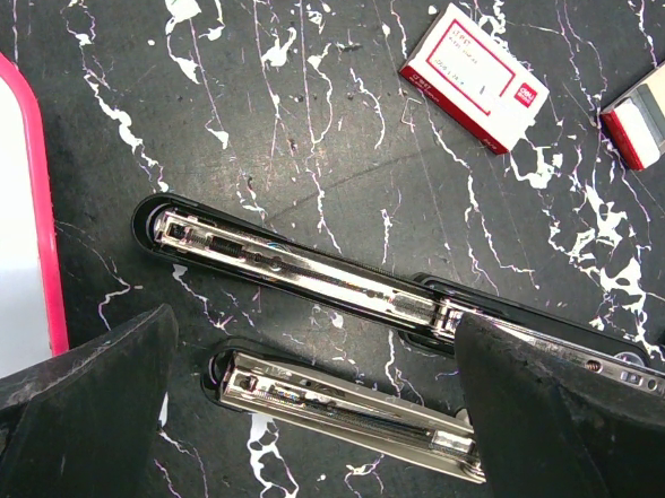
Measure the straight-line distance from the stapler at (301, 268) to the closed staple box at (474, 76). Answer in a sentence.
The distance is about 0.128 m.
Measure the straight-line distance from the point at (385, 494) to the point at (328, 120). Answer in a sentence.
The distance is about 0.196 m.
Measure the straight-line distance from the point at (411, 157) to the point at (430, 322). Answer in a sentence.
The distance is about 0.083 m.
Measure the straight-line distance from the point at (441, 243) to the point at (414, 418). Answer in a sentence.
The distance is about 0.089 m.
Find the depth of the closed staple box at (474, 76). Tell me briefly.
0.243 m, roughly.
